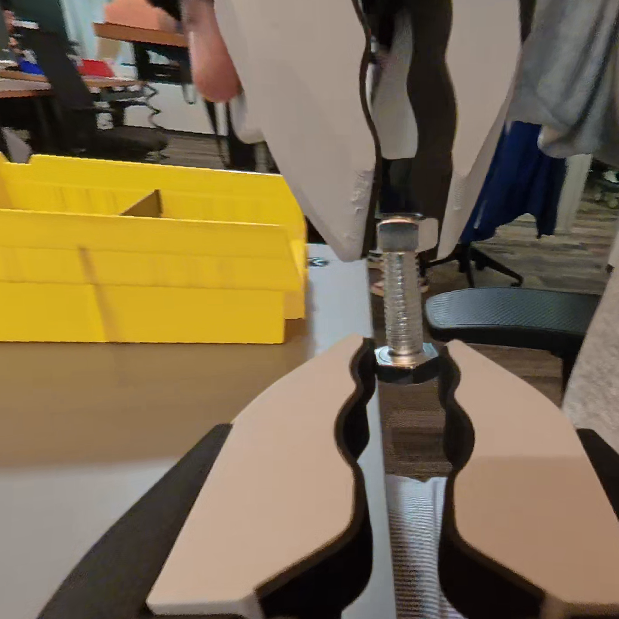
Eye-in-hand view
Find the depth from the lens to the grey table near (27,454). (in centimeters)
30.3
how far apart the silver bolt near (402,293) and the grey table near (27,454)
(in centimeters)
27.0
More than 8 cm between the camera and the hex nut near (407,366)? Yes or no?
yes
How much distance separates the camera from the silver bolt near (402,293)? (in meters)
0.119
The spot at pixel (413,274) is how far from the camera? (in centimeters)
11.8
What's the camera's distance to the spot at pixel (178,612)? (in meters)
0.063
